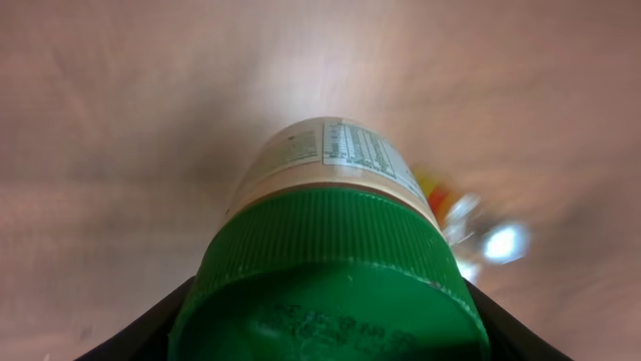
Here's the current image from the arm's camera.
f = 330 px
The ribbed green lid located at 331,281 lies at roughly 6 centimetres from the camera.
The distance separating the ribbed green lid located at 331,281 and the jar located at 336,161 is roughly 4 centimetres.
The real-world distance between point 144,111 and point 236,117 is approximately 9 centimetres.
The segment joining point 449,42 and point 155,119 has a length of 32 centimetres.
